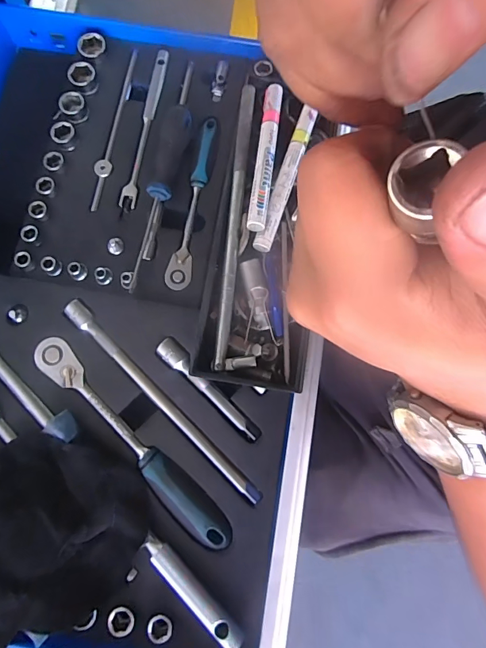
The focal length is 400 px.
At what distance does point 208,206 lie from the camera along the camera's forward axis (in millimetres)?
402

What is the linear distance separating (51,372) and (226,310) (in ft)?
0.567

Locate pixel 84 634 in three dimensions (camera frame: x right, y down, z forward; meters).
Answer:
(-0.123, 0.240, 0.314)

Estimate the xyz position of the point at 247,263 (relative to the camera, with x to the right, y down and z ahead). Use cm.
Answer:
(0.4, -5.3, 34.1)

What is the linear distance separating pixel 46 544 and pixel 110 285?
22.5 cm

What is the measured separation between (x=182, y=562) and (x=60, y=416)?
161 millimetres

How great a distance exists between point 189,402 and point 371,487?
186 millimetres

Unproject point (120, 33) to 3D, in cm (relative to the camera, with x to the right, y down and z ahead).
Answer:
(-13.5, -31.8, 42.8)

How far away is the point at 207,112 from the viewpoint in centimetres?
41.9

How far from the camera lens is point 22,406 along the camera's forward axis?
0.359m

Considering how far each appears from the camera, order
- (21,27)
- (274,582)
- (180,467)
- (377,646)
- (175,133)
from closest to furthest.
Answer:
(274,582) < (180,467) < (175,133) < (21,27) < (377,646)

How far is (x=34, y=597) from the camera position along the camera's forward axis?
0.315 metres

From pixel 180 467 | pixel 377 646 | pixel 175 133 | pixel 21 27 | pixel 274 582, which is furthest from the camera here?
pixel 377 646

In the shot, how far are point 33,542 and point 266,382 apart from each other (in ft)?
0.745

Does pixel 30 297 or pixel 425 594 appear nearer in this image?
pixel 30 297

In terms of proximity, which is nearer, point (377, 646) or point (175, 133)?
point (175, 133)

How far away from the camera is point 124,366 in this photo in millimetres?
371

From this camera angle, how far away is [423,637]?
3.984ft

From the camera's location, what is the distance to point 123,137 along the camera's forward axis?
41.3cm

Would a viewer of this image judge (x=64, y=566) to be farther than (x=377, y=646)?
No

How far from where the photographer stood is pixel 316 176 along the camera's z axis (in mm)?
105

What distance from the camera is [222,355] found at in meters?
0.333

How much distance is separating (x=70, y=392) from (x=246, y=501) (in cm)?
18.5
